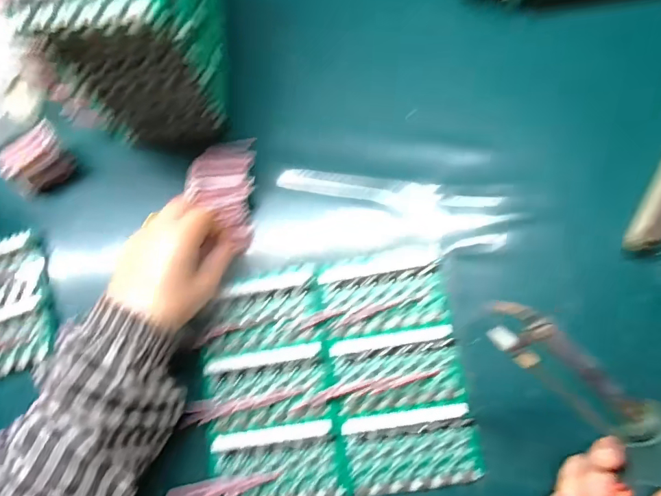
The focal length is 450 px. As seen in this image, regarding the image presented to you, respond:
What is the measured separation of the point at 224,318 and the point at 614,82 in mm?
435

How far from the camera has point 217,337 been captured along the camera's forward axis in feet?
1.260

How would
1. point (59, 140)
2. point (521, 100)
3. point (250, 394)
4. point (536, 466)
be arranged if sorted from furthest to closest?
1. point (521, 100)
2. point (59, 140)
3. point (250, 394)
4. point (536, 466)

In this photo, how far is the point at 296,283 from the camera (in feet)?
1.285

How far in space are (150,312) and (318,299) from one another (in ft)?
0.454

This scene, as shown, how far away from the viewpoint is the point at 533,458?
1.065 ft

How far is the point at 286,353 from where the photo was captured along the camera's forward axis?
1.225 feet

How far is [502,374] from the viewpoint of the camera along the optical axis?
34.4 centimetres

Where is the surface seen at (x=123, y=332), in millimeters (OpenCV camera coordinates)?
(-143, 60, 305)

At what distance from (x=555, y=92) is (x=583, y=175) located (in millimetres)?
103

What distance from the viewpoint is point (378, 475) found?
338mm

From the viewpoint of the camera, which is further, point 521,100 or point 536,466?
point 521,100

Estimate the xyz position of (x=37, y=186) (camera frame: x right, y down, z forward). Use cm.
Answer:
(-28.0, -5.6, 43.6)

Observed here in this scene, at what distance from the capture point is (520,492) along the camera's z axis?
1.061ft

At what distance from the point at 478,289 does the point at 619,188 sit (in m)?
0.170

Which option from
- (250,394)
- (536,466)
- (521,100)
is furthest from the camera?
(521,100)

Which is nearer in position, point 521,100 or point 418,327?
point 418,327

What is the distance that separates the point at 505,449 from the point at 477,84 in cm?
37.9

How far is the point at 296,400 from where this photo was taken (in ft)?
1.185

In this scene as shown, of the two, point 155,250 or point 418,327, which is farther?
point 418,327

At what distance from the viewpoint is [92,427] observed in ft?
0.935

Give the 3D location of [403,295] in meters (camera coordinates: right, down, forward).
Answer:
(0.063, 0.043, 0.381)

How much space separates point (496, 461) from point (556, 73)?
388 mm
